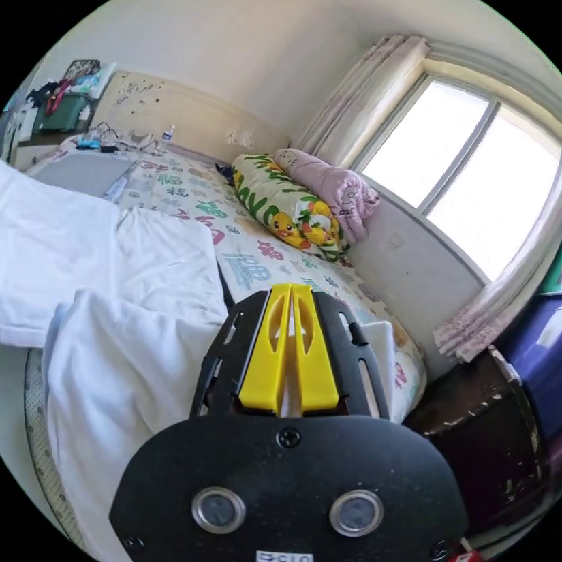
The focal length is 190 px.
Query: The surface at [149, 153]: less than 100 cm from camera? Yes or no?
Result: no
